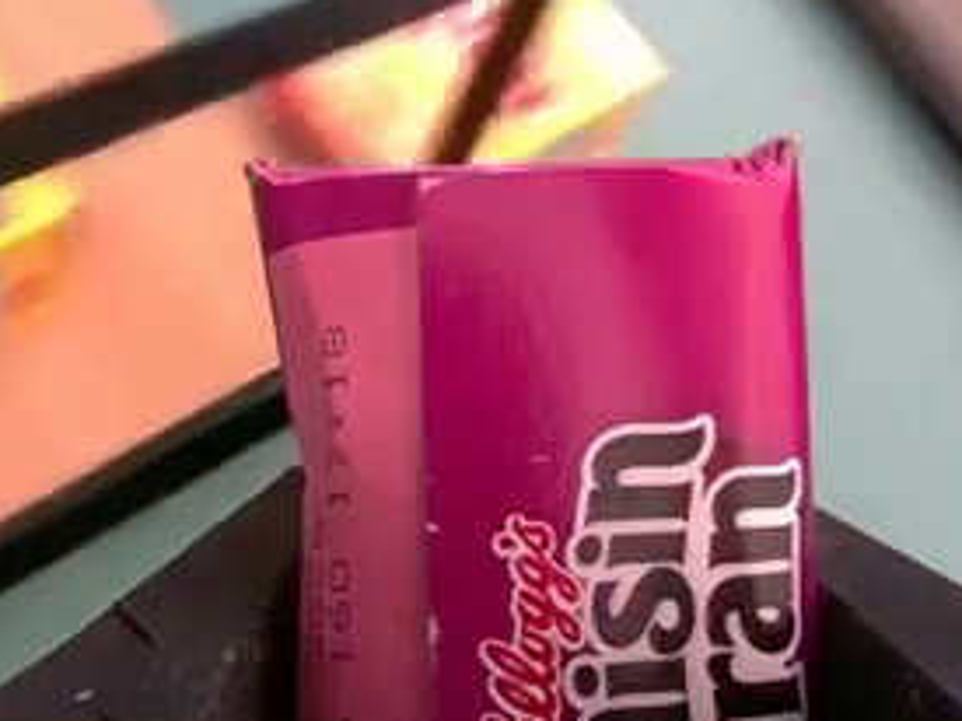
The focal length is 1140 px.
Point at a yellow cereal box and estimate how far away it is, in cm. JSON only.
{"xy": [362, 99], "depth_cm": 32.7}
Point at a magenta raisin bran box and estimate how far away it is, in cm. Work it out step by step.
Location: (533, 316)
Edges: (305, 578), (812, 555)
Size in the image = √((812 - 305)² + (578 - 555)²) = 508 px
True size ≈ 3.5 cm
Distance = focal length · true size / size in the image = 1140 · 3.5 / 508 = 7.9 cm
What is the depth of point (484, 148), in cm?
33.0
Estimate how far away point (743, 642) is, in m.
0.076
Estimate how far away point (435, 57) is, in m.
0.338
